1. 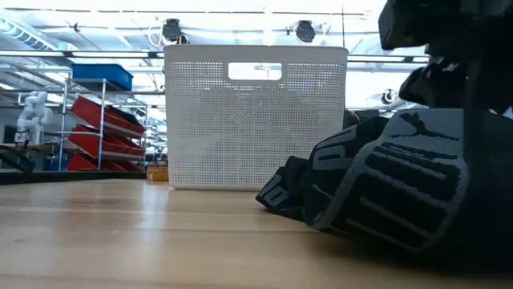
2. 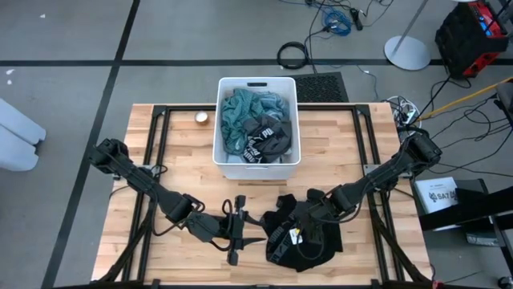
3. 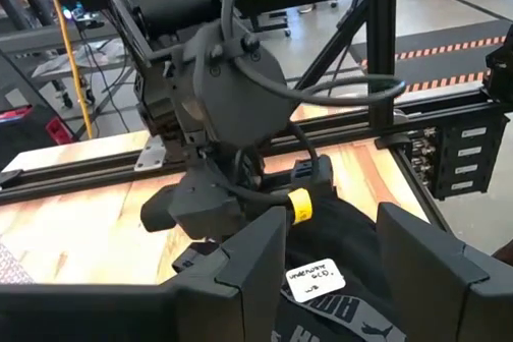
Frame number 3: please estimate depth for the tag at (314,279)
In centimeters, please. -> 33.1
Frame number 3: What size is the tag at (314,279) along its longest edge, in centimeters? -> 5.3
